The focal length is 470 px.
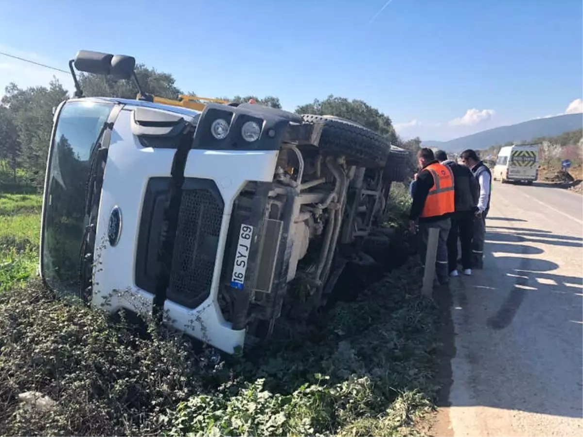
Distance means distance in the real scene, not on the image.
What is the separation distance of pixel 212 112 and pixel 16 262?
532 centimetres

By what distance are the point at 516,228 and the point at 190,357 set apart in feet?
28.9

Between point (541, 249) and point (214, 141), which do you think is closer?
point (214, 141)

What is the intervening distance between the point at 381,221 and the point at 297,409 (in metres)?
4.42

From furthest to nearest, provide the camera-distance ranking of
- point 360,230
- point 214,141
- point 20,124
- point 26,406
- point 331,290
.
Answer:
1. point 20,124
2. point 360,230
3. point 331,290
4. point 214,141
5. point 26,406

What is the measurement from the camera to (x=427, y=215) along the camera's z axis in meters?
5.50

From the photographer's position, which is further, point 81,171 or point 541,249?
point 541,249

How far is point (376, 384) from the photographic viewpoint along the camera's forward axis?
2.95 m

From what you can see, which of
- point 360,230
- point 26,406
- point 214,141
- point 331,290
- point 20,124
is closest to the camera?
point 26,406

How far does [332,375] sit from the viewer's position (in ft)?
10.00

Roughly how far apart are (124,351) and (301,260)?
5.53 ft

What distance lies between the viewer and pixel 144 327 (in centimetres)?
342

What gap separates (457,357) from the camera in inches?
142

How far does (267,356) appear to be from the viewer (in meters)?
3.32

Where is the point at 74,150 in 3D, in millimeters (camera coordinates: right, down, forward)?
(-1722, -536, 3749)

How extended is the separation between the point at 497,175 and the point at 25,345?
106 ft

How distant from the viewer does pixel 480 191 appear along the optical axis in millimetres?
6490

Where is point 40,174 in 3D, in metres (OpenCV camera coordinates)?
(-12.88, -2.25, 24.29)

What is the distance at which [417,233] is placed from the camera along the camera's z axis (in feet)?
22.0

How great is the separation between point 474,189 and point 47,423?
213 inches

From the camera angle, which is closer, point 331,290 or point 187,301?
point 187,301

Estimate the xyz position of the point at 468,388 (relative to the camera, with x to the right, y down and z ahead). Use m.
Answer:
(1.17, 1.13, 3.13)

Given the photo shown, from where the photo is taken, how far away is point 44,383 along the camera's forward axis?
2.96 meters
